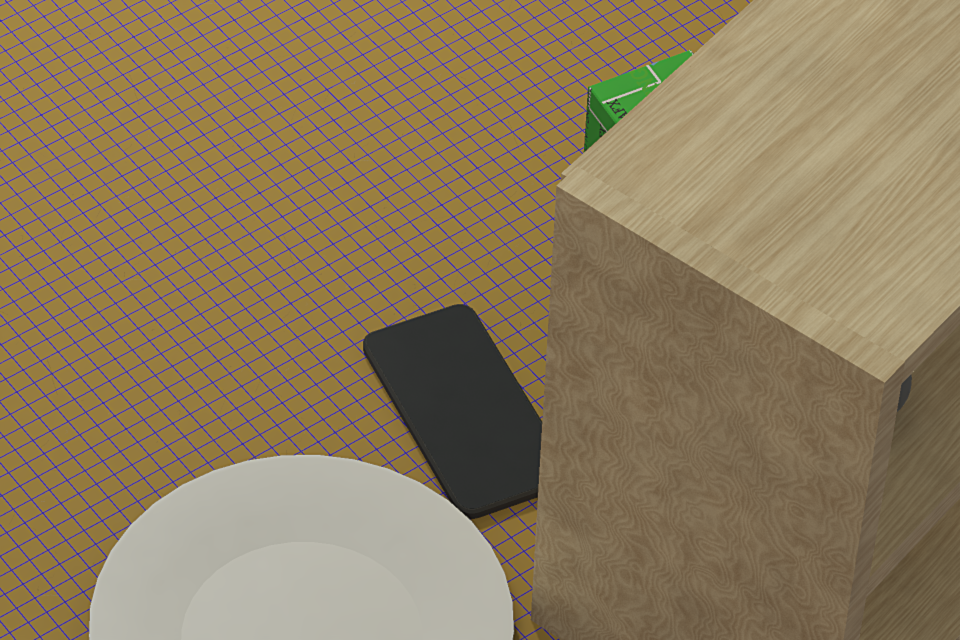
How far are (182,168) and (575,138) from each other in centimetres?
23.8

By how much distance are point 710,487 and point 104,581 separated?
36.6cm

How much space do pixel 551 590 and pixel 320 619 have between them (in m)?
0.13

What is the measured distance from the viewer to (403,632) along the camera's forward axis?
2.12 metres

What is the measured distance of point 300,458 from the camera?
2.17 metres

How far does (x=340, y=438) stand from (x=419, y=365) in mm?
66

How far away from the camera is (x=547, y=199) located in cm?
233.4

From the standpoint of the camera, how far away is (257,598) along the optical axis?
6.981 ft

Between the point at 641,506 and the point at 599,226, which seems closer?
the point at 599,226

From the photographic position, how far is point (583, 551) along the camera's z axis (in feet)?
6.73

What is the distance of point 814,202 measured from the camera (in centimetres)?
186.7

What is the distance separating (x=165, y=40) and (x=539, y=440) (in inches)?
15.47

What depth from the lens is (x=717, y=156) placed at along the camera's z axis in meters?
1.89

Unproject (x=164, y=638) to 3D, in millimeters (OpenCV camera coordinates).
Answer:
(-169, 171, 2105)

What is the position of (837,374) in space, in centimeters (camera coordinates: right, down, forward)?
(16.5, 2.5, 181.3)

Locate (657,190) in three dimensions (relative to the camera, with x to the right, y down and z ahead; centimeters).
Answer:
(8.5, -6.2, 186.9)

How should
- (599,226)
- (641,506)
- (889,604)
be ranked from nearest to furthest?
1. (599,226)
2. (641,506)
3. (889,604)

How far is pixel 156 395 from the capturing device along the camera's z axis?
2.23 m

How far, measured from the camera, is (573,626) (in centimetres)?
210.3

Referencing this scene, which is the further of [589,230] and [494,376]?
[494,376]

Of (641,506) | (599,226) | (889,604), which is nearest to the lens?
(599,226)

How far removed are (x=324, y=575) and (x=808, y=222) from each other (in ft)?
1.36

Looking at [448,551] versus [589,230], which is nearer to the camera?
[589,230]
